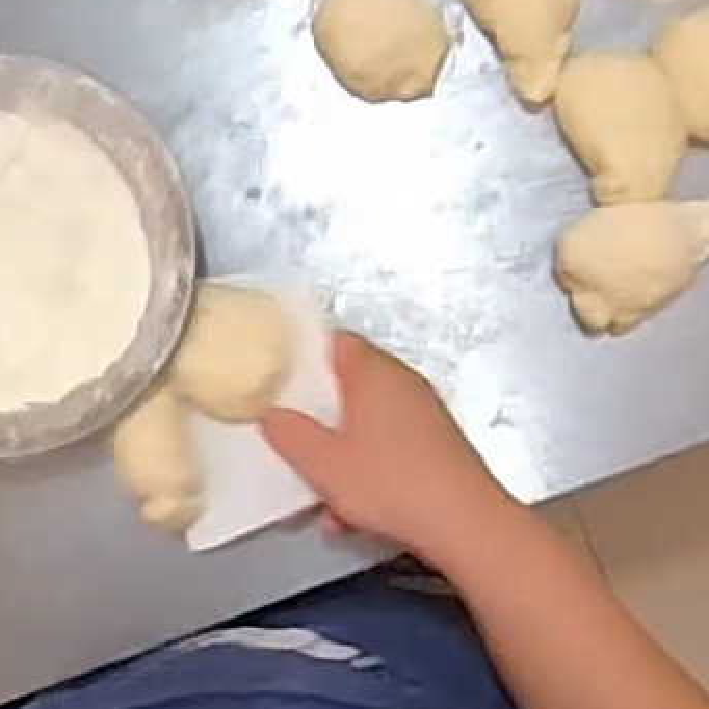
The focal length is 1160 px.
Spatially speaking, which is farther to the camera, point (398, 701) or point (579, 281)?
point (579, 281)

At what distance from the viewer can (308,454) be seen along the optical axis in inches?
20.92

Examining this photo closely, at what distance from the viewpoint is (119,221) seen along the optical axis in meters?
0.581

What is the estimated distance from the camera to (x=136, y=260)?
58.2cm

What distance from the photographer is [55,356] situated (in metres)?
0.572

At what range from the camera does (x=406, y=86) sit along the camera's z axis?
1.884 ft

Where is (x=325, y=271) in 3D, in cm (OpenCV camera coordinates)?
(-1.5, -4.3, 58.8)

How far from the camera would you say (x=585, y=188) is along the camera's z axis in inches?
23.32

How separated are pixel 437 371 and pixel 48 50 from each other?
26.4 cm

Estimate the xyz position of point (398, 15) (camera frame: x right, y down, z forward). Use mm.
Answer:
(21, -168, 567)

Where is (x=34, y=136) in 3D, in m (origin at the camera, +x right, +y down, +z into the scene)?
(-0.164, -0.112, 0.572)

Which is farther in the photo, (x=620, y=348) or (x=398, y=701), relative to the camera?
(x=620, y=348)

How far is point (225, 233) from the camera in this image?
0.590 meters

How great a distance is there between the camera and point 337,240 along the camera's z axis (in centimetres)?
58.8

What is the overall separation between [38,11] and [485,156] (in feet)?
0.816

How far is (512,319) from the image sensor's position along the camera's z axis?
1.932 feet

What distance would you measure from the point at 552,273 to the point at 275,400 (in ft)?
0.504

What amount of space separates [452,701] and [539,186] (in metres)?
0.253

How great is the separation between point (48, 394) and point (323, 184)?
6.87 inches

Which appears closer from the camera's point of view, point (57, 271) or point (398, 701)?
point (398, 701)

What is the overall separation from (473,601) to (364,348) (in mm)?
128
